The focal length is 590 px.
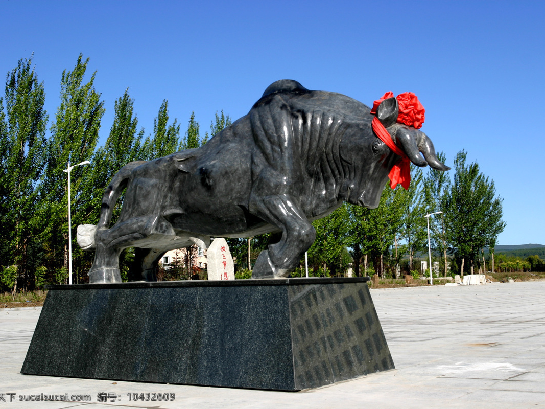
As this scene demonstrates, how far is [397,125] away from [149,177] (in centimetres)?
243

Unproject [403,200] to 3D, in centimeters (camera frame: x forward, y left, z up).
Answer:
(3813, -853, 28)

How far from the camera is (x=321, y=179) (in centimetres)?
511

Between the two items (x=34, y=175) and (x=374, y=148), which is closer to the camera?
(x=374, y=148)

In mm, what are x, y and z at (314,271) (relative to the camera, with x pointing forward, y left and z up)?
(34725, -2475, -3936)

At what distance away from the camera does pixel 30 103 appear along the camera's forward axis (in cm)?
2292

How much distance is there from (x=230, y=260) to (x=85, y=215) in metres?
8.69

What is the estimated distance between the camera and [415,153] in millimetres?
4699

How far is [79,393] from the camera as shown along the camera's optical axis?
4.45m

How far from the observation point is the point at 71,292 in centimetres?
569

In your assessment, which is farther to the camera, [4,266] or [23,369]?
[4,266]

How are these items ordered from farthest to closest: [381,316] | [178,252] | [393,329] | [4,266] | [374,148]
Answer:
1. [178,252]
2. [4,266]
3. [381,316]
4. [393,329]
5. [374,148]

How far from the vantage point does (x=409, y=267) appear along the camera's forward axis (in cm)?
4423

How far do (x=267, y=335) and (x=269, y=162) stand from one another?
1.47m

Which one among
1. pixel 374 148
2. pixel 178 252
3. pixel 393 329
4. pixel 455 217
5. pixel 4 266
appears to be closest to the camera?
pixel 374 148

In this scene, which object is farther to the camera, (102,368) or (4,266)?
(4,266)

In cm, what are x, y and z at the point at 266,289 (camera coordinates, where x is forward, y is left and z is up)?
(460, 5, -66)

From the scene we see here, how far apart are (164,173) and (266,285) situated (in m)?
1.71

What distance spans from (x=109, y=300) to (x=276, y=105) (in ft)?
7.69

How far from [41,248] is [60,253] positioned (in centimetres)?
85

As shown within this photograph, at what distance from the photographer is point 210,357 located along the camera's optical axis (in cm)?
467

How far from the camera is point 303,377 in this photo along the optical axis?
4.31 m

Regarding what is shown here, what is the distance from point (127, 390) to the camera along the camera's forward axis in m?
4.52
